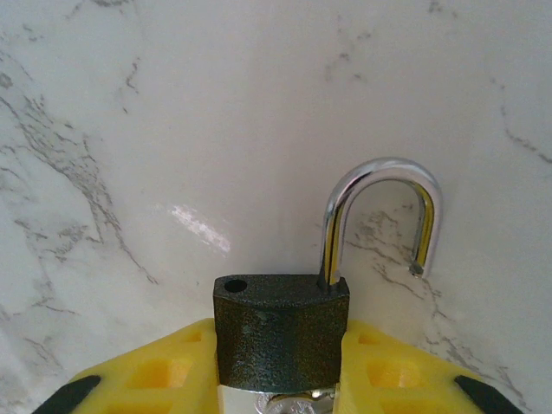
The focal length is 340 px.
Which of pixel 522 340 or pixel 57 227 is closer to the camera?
pixel 522 340

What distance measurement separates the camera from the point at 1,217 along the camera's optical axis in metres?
0.112

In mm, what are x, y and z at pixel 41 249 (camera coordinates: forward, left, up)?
(112, 78, -14)

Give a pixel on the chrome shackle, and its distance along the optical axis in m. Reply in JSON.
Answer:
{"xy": [435, 205], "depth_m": 0.074}

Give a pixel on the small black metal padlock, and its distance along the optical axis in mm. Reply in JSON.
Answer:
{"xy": [281, 324], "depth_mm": 75}

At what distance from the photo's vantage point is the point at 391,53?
0.235 ft

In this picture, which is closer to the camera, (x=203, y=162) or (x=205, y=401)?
(x=205, y=401)

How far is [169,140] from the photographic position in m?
0.090

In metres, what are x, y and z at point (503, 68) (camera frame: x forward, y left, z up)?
(0.067, -0.045, 0.028)

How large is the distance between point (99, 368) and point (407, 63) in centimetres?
8.8

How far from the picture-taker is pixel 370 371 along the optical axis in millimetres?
70

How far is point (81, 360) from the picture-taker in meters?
0.123

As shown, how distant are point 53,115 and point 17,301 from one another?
0.238 ft

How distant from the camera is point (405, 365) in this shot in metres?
0.070

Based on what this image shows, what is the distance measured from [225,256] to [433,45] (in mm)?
71

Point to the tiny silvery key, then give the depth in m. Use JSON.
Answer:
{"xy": [292, 403], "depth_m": 0.092}

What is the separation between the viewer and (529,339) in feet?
0.269

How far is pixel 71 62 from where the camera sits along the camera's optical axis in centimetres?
9.0

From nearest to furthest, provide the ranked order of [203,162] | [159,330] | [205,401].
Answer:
1. [205,401]
2. [203,162]
3. [159,330]

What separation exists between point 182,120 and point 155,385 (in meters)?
0.062
